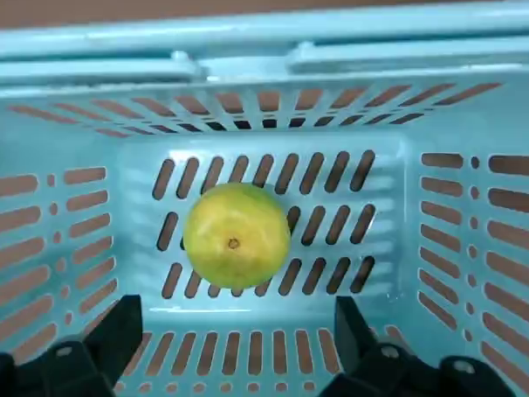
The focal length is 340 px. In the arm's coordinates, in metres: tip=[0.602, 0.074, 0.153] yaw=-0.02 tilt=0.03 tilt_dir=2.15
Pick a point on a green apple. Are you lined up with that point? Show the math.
Green apple: at (236, 235)
Spot straight below the gripper: (250, 251)
Error right in the image: about -0.010 m
Error up in the image: about 0.011 m
Image right, in the arm's axes = (cos(yaw), sin(yaw)) = (cos(-0.02), sin(-0.02)) = (1.000, -0.020)
Image up, in the arm's axes = (-sin(yaw), cos(yaw)) = (0.020, 1.000)
Move = error right * image right + error up * image up = -0.010 * (1.000, -0.020) + 0.011 * (0.020, 1.000) = (-0.010, 0.011) m
Target = tip + move = (0.602, 0.074) + (-0.010, 0.011) = (0.592, 0.085) m
Distance to move = sqrt((-0.010)^2 + 0.011^2) = 0.015 m
Lined up (within 0.02 m)? 0.015 < 0.02, so yes
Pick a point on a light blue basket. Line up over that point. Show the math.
Light blue basket: at (277, 103)
Spot straight below the gripper: (250, 251)
Error right in the image: about 0.017 m
Error up in the image: about 0.093 m
Image right, in the arm's axes = (cos(yaw), sin(yaw)) = (cos(-0.02), sin(-0.02)) = (1.000, -0.020)
Image up, in the arm's axes = (-sin(yaw), cos(yaw)) = (0.020, 1.000)
Move = error right * image right + error up * image up = 0.017 * (1.000, -0.020) + 0.093 * (0.020, 1.000) = (0.019, 0.093) m
Target = tip + move = (0.602, 0.074) + (0.019, 0.093) = (0.621, 0.167) m
Distance to move = sqrt(0.019^2 + 0.093^2) = 0.095 m
Already lined up (within 0.02 m)? 0.095 >= 0.02, so no
